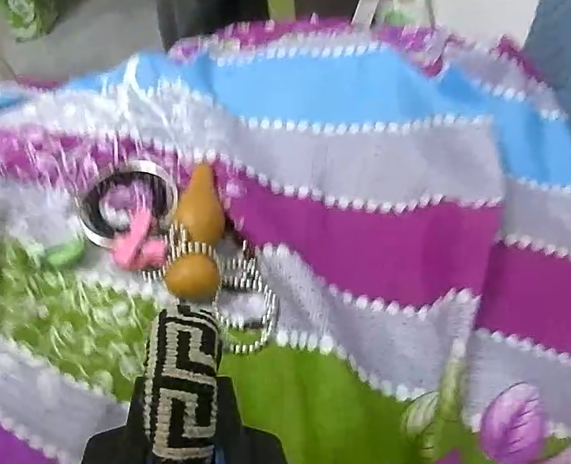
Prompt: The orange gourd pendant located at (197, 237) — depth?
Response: 9.9 inches.

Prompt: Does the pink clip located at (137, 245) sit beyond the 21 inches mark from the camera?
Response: No.

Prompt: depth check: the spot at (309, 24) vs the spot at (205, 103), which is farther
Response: The spot at (309, 24).

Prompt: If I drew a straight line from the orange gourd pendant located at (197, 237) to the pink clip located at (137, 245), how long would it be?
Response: 1.4 inches.

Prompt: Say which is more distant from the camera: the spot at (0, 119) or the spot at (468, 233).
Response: The spot at (0, 119).

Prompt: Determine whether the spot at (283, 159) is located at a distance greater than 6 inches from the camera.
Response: Yes.

